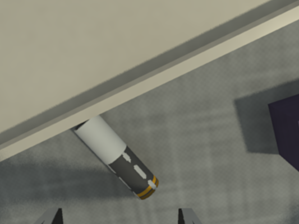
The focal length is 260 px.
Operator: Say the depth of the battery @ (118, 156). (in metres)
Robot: The battery @ (118, 156) sits about 0.127 m away.
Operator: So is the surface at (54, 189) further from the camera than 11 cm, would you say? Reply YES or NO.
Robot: YES
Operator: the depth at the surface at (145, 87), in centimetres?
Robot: About 11.5 cm.
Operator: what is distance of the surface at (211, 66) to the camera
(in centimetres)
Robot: Somewhere near 13.0 cm.
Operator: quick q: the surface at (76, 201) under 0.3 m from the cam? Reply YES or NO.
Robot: YES
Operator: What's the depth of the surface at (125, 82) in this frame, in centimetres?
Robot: It's roughly 12.8 cm from the lens.
